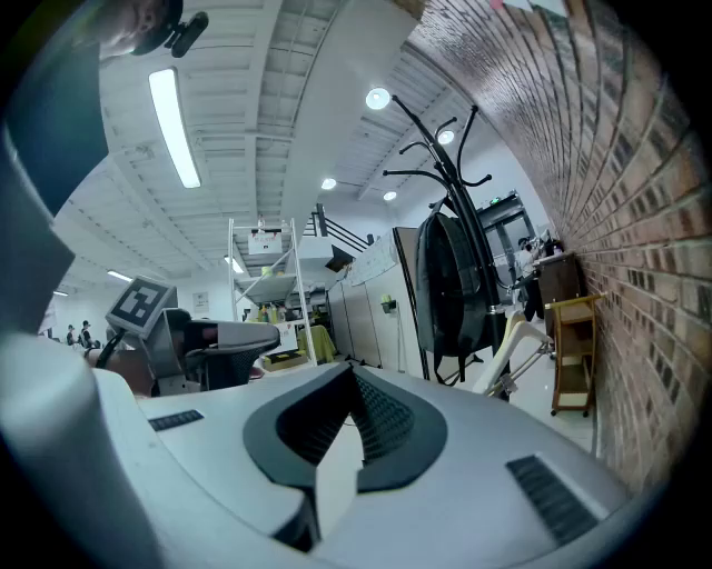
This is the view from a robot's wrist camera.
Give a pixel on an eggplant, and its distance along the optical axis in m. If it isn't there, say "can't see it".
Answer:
can't see it
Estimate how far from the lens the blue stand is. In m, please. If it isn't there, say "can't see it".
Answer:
can't see it
Give the pixel coordinates of the thin black coat stand. If it isn't there, say "can't see it".
Answer:
(x=448, y=170)
